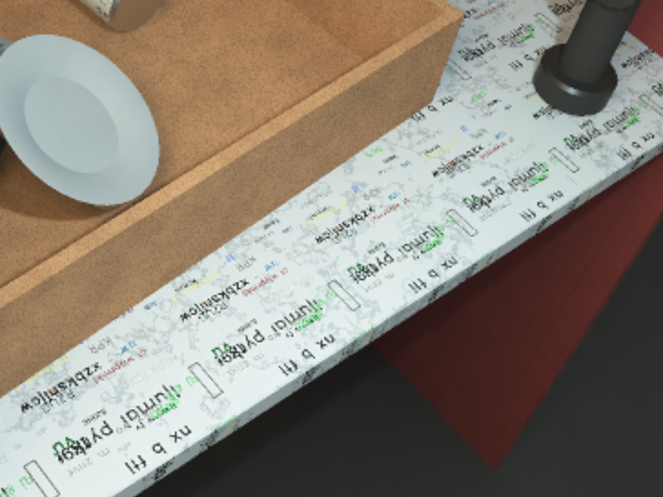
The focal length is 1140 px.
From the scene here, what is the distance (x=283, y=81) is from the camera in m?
1.182

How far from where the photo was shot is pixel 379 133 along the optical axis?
115.4 centimetres

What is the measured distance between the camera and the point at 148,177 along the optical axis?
101.0cm

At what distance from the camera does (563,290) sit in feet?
5.351

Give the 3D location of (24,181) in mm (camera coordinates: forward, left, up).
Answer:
(1029, 280, 61)

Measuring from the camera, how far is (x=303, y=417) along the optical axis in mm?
1935

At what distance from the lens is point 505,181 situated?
115.9 centimetres

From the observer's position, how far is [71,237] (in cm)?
100.0

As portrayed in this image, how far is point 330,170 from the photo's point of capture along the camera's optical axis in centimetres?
111.5

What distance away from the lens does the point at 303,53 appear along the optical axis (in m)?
1.215
